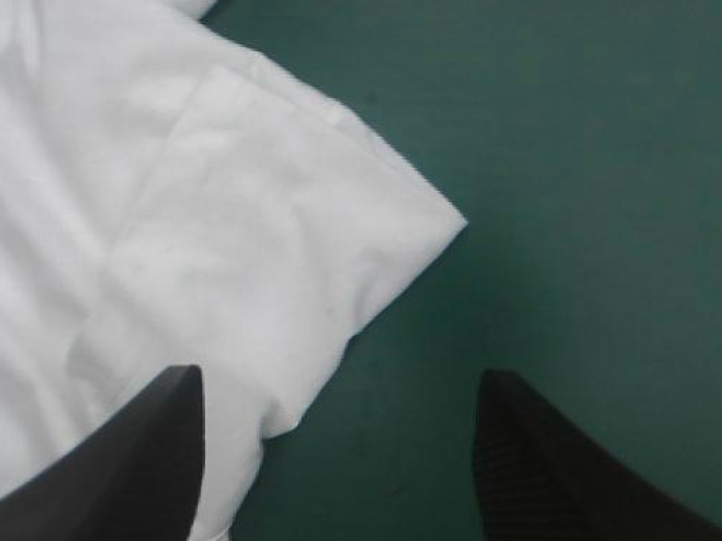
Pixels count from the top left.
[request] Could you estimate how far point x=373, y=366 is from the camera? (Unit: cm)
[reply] Approx. 28.4 centimeters.
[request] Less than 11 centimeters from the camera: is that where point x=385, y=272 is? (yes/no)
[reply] No.
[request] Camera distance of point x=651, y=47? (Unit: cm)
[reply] Approx. 26.4 centimeters.
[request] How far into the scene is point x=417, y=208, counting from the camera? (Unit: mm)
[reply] Approx. 268 millimeters.
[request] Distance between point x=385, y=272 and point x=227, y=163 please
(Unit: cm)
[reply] Approx. 7.8 centimeters.
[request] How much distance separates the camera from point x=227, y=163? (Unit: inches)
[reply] Approx. 11.0 inches.
